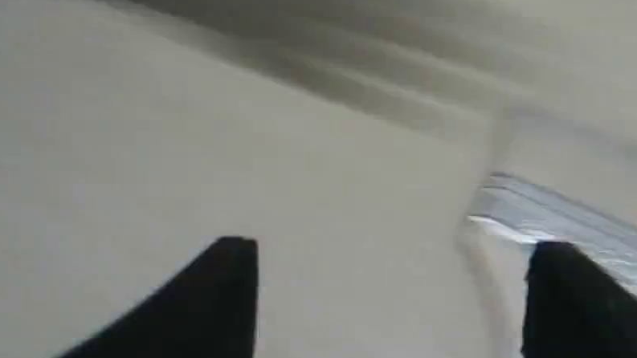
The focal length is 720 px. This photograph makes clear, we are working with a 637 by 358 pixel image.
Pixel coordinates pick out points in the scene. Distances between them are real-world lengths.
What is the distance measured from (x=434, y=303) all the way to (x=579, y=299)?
190mm

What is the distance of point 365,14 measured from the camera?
0.362m

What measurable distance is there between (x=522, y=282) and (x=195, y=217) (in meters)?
0.143

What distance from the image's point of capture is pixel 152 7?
393mm

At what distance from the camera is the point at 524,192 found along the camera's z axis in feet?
0.967

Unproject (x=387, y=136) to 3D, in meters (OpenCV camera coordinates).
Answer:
(0.031, -0.019, 0.323)

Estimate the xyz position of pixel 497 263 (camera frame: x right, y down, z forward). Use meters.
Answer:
(0.071, 0.034, 0.281)

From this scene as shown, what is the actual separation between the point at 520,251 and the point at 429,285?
0.039m

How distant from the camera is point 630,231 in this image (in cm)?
27.6

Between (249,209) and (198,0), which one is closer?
(249,209)

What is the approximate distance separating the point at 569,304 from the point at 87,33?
348mm

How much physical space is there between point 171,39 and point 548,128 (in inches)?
7.76

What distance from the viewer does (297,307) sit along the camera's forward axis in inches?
11.53

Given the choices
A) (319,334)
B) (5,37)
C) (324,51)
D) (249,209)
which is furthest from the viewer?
(5,37)

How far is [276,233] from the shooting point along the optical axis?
311 mm

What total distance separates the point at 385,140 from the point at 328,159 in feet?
0.090

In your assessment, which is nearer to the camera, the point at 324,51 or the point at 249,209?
the point at 249,209

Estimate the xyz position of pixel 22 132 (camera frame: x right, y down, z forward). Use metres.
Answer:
(-0.145, -0.024, 0.368)

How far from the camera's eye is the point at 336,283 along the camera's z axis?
0.964ft

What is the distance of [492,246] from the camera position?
285 mm

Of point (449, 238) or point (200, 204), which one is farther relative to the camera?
point (200, 204)

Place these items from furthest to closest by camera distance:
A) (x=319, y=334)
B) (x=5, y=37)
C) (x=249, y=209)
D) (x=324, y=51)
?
1. (x=5, y=37)
2. (x=324, y=51)
3. (x=249, y=209)
4. (x=319, y=334)

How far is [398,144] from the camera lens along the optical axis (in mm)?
320
